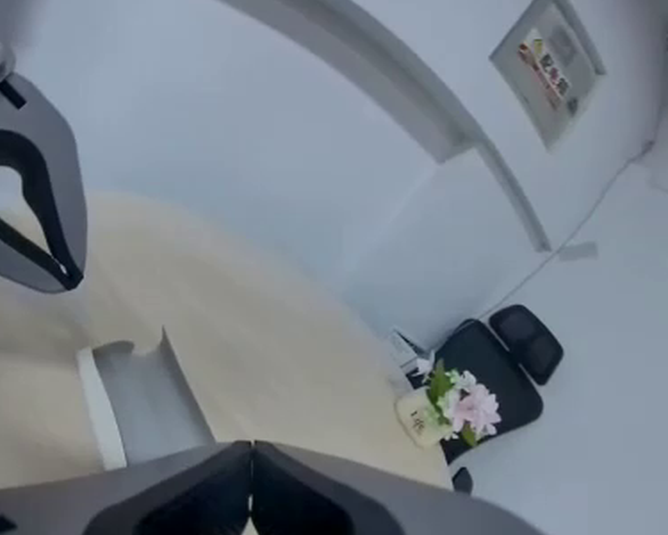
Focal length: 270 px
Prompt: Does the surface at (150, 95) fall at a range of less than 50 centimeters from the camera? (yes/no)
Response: No

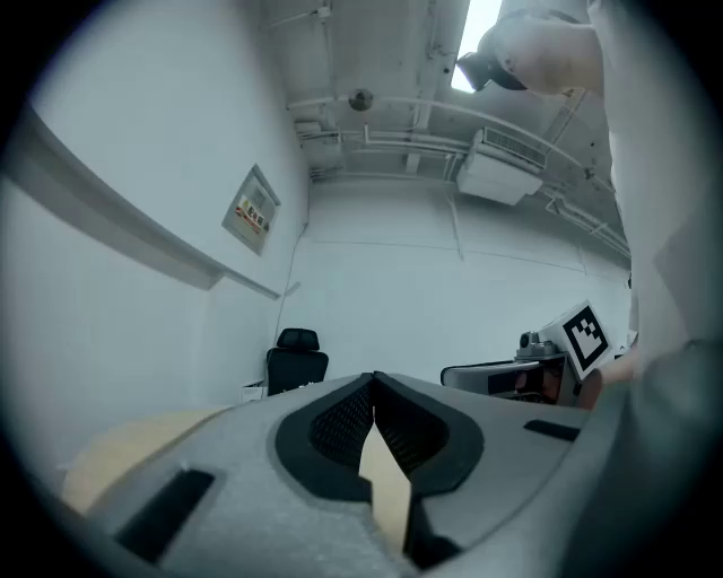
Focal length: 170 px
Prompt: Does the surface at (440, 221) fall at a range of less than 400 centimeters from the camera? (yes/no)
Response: Yes

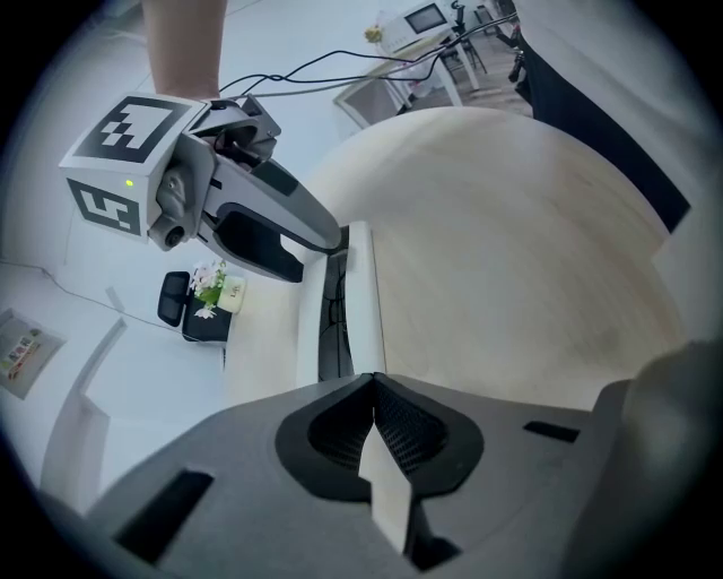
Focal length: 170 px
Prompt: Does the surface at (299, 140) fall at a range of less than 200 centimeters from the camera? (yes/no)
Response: Yes

